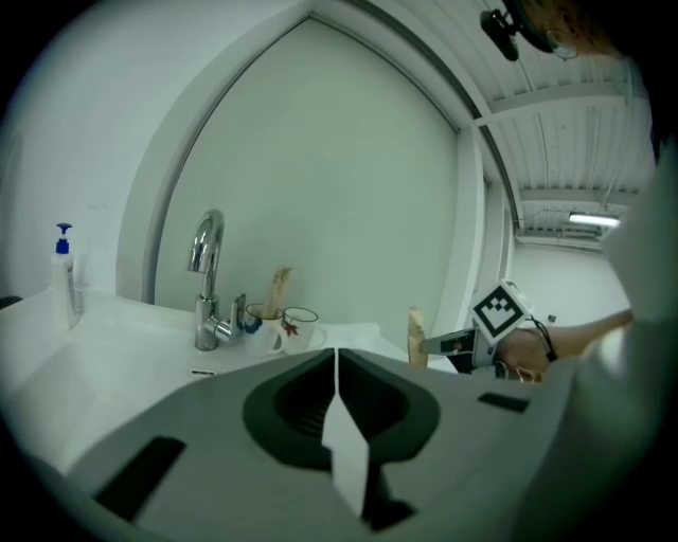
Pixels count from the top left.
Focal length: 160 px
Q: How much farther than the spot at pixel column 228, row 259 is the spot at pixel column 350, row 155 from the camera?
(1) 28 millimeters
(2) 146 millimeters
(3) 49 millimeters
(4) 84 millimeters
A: 2
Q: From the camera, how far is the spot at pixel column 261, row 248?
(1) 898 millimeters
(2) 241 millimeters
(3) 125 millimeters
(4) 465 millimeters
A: 4
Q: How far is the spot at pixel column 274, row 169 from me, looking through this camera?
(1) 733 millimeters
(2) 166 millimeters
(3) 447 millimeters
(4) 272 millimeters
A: 3
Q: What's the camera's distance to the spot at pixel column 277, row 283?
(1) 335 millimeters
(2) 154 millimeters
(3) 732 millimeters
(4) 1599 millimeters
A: 1
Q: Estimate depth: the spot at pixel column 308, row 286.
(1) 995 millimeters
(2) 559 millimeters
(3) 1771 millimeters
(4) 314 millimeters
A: 2
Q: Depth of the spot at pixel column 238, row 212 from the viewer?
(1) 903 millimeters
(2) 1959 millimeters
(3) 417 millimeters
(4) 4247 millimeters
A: 3
